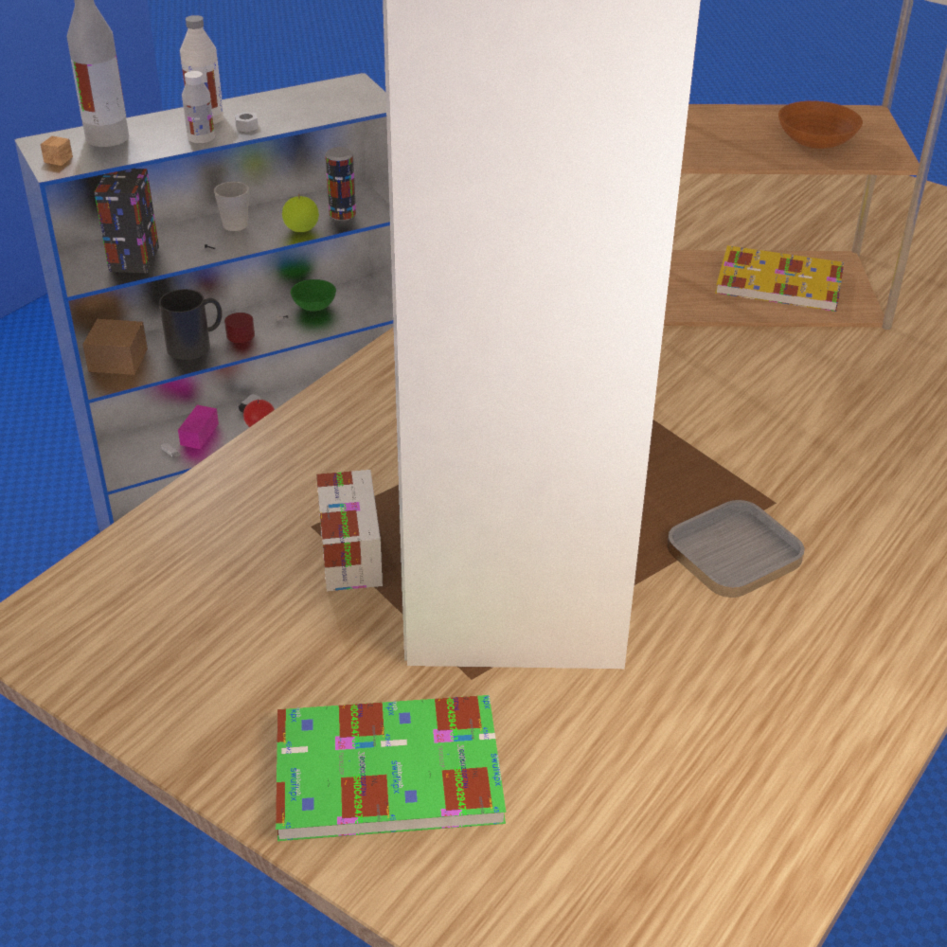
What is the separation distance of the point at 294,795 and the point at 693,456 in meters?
0.713

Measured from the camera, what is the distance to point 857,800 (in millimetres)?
1333

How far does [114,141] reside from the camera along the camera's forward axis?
240.9 centimetres

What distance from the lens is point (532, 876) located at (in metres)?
1.263

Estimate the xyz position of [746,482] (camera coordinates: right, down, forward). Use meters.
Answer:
(0.341, 0.011, 1.713)

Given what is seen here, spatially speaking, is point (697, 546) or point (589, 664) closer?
point (589, 664)

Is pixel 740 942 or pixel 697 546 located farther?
pixel 697 546

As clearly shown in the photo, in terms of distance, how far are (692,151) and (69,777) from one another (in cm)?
154.2

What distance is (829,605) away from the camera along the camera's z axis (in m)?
1.543

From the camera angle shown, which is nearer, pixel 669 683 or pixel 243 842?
pixel 243 842

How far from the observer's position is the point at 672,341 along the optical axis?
1.959 metres

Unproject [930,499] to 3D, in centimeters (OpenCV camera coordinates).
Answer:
(56.2, 3.2, 169.0)

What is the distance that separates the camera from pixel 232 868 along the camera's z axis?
232.3 centimetres

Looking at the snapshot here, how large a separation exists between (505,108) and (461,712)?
0.618 meters

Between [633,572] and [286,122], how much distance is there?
4.681 feet

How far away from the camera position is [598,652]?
57.10 inches

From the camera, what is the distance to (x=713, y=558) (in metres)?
1.598
